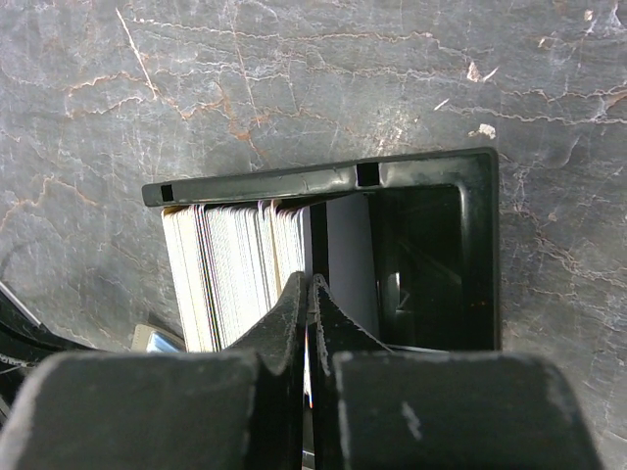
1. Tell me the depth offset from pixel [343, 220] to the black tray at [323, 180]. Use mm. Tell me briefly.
Looks like -48 millimeters.
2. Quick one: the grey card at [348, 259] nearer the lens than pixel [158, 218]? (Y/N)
Y
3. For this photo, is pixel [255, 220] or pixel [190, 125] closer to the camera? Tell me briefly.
Pixel [255, 220] sits closer.
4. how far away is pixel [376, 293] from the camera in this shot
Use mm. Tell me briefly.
Close to 203 millimeters.
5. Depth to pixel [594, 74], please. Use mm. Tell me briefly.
Looks like 145 millimeters.
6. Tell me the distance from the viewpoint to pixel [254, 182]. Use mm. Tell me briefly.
Close to 140 millimeters.
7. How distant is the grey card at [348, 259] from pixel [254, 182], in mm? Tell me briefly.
60 millimeters
